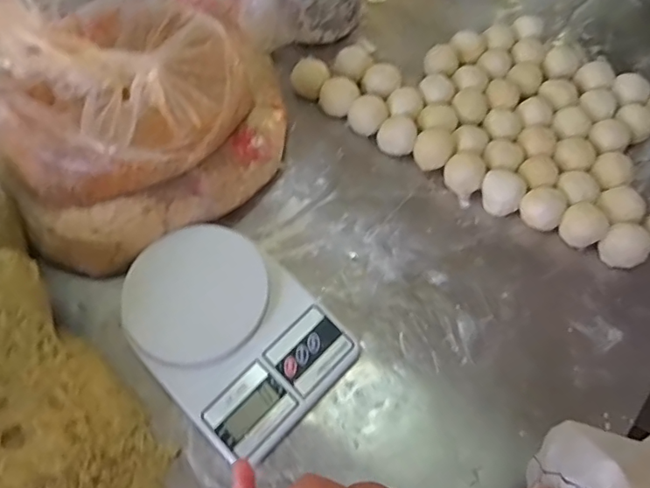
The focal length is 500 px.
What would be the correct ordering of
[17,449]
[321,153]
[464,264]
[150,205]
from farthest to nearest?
[321,153] > [464,264] > [150,205] > [17,449]

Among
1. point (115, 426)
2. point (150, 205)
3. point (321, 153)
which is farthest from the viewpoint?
point (321, 153)

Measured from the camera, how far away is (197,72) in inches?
17.67

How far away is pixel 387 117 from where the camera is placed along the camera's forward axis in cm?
57.8

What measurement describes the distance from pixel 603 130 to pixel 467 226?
18.0 cm

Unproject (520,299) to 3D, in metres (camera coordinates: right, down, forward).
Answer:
(0.194, 0.055, 0.503)

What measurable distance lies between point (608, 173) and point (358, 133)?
270 mm

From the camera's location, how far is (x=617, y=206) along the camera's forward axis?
1.644 ft

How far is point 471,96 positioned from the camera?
57.4cm

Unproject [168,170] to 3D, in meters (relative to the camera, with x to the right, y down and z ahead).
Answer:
(-0.141, -0.067, 0.448)

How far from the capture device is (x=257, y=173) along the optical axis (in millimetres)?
531

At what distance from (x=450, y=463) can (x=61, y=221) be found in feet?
1.36

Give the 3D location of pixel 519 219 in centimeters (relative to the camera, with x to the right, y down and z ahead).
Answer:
(20.6, -2.6, 53.5)

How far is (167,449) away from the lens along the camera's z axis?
43.3 centimetres

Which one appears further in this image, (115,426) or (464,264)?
(464,264)

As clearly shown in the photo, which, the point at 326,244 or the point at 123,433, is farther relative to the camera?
the point at 326,244

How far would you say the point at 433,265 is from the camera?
52.6 cm

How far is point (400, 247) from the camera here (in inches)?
20.94

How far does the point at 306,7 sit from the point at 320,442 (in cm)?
48.7

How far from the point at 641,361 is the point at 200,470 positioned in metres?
0.41

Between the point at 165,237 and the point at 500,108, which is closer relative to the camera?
the point at 165,237

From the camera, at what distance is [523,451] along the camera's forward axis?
0.43 metres

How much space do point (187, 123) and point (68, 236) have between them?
0.536 feet
